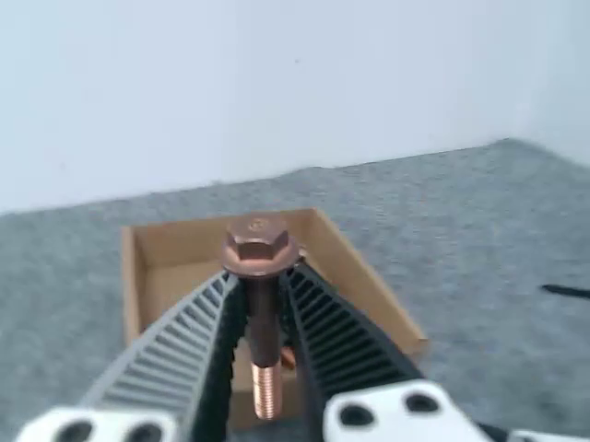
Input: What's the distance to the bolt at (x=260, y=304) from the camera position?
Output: Roughly 12.0 centimetres.
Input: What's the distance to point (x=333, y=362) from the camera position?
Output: Roughly 8.8 centimetres.
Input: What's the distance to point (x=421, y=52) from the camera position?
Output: Roughly 51.2 centimetres.
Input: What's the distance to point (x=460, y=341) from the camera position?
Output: Roughly 27.8 centimetres.
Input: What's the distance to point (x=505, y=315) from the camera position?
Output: Roughly 30.2 centimetres.
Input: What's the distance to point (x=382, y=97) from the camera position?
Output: Roughly 52.2 centimetres.
